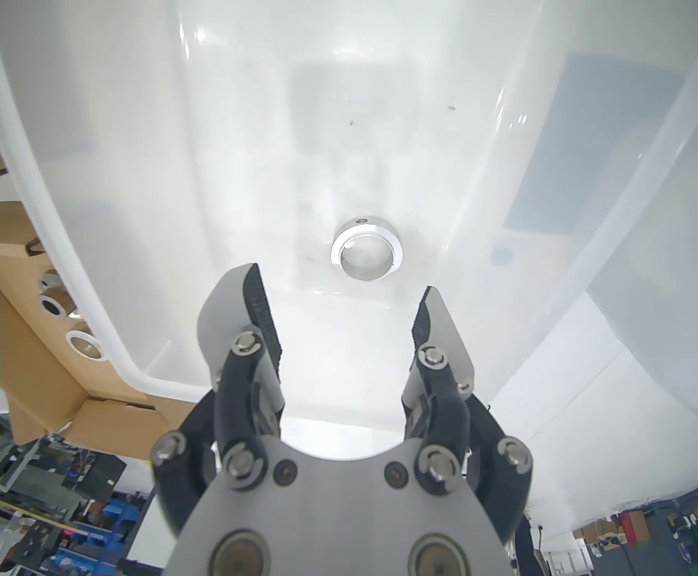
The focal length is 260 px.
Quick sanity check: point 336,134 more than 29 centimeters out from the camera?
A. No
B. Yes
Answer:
A.
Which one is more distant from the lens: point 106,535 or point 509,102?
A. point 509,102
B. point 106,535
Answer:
B.
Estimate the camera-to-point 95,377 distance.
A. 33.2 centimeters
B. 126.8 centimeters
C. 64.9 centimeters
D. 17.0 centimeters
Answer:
A.
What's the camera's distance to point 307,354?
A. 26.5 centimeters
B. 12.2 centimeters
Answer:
A.
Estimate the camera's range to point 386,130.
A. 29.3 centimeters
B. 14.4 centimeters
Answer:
B.
